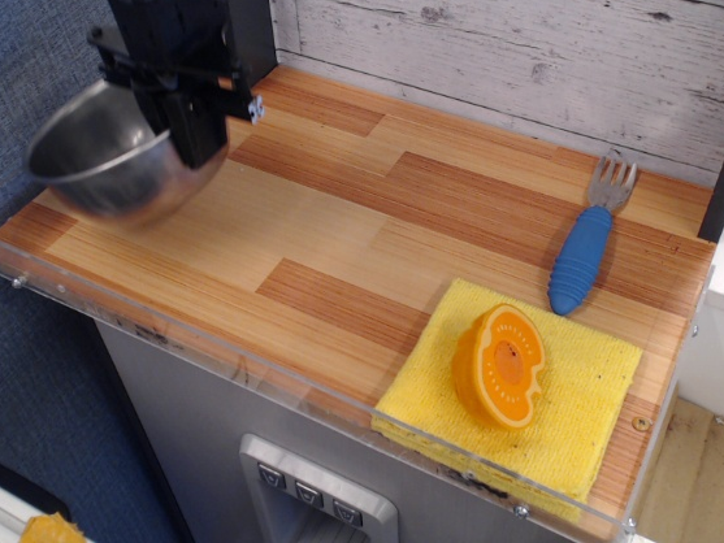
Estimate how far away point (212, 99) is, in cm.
38.8
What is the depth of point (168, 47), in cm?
37.3
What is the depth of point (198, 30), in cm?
38.7
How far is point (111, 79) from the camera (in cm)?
42.3
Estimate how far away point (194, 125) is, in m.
0.397
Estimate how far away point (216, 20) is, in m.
0.396
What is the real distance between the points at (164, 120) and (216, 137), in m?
0.029
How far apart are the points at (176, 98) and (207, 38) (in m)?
0.034
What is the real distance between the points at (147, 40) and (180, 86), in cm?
2.8
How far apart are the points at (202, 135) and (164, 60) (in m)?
0.045
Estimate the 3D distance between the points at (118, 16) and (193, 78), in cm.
4.4
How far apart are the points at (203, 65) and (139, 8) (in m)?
0.037
